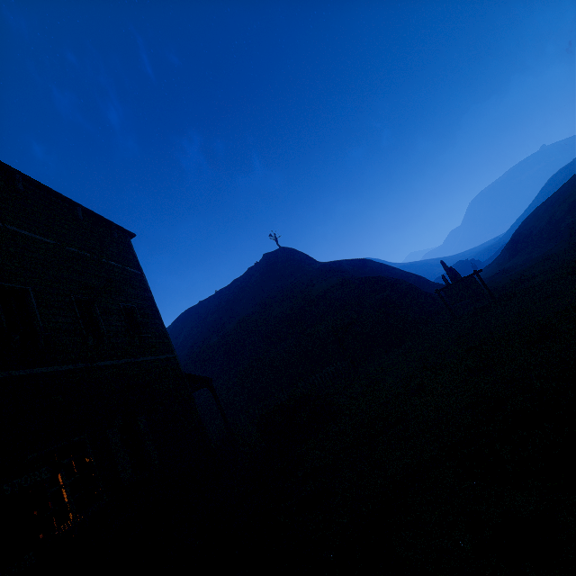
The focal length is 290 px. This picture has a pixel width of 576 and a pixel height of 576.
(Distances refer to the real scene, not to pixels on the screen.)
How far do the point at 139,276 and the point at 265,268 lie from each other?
38301 millimetres

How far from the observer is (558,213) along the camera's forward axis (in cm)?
3541

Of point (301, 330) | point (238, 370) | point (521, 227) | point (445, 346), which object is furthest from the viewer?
point (521, 227)

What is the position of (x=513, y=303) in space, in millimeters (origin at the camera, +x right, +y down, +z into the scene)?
(11357, 793, 14508)

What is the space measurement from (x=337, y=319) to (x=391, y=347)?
16.6ft

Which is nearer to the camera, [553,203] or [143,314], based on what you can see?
[143,314]

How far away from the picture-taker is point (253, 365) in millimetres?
22922

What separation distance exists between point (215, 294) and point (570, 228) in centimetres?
5158

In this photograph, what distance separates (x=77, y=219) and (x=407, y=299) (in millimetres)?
22666

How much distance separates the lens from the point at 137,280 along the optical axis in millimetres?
12227

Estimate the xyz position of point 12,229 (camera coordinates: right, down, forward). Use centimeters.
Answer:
(-725, -153, 757)

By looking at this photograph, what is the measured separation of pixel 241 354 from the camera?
95.5ft

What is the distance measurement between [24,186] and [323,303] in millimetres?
21247

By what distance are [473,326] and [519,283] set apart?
932 cm

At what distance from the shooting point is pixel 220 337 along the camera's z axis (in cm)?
3484

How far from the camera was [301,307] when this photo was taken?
90.1 feet

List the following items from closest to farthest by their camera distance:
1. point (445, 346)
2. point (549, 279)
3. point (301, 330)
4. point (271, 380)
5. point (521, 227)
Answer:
1. point (445, 346)
2. point (549, 279)
3. point (271, 380)
4. point (301, 330)
5. point (521, 227)

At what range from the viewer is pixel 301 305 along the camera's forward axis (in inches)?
1099

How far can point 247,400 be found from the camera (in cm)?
2062

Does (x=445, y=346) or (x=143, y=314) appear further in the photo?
(x=445, y=346)

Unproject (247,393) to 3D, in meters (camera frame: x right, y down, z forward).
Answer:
(-2.93, 7.75, 21.09)

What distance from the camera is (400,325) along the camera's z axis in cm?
2089

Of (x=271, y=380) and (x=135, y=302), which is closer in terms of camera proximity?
(x=135, y=302)
